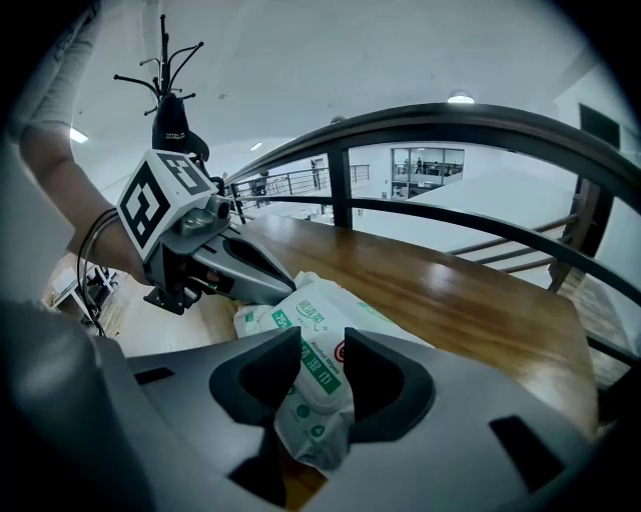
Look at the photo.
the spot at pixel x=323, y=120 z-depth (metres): 3.80
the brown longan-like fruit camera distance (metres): no brown longan-like fruit in this image
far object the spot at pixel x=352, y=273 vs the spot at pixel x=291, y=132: spot at pixel x=291, y=132
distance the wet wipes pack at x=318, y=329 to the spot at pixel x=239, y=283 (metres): 0.08
